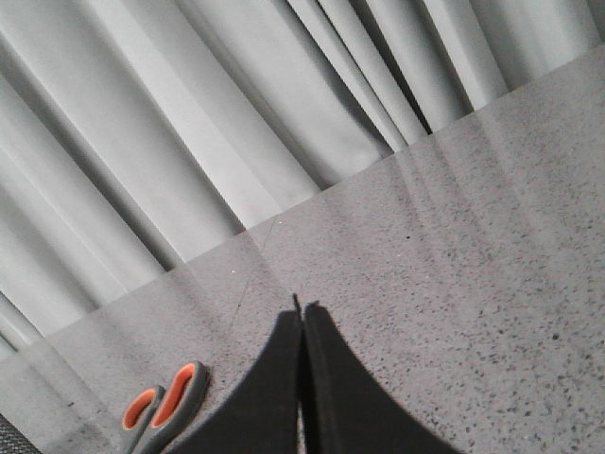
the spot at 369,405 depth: 7cm
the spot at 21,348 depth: 84cm
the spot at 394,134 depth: 64cm
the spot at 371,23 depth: 59cm
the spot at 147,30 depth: 59cm
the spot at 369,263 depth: 38cm
